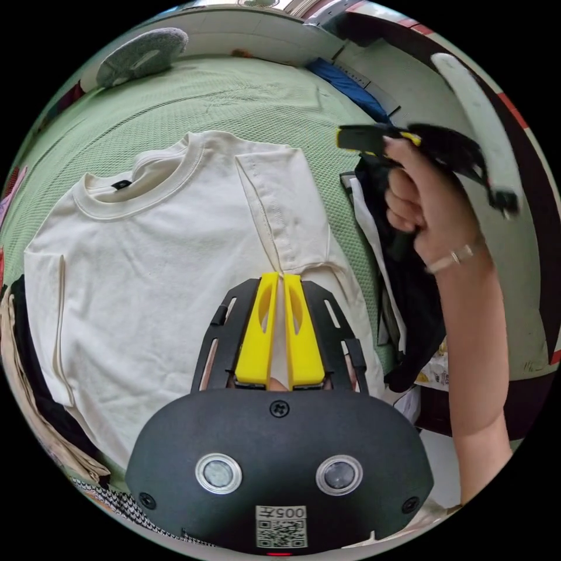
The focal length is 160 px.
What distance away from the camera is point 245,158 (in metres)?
0.240

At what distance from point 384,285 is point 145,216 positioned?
0.417 meters

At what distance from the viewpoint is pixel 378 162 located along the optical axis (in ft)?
0.735

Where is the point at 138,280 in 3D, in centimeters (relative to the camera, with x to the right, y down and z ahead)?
(-18.4, -0.5, 16.1)

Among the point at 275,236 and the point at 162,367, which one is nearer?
the point at 162,367

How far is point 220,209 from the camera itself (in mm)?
216

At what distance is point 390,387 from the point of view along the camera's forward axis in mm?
259

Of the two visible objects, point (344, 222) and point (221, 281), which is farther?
point (344, 222)

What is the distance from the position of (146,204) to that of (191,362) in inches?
9.03

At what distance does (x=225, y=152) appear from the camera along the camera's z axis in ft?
0.743

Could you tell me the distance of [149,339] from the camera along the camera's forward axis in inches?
6.18

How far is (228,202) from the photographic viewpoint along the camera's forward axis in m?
0.222

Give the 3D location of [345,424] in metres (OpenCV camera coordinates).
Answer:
(0.022, 0.049, 0.042)

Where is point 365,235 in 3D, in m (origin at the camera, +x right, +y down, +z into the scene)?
(0.167, -0.099, 0.300)

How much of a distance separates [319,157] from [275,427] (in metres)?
0.436

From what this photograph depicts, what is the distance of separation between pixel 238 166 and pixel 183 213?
0.416 feet

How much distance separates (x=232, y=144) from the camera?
0.232 metres

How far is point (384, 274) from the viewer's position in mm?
268

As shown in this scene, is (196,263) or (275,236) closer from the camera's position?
(196,263)

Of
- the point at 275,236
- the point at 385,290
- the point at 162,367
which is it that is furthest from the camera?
the point at 385,290

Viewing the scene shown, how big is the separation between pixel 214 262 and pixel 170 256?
0.060m

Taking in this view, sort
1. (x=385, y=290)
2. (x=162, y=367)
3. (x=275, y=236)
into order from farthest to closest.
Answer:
(x=385, y=290) → (x=275, y=236) → (x=162, y=367)

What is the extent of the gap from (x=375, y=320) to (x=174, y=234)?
0.376m
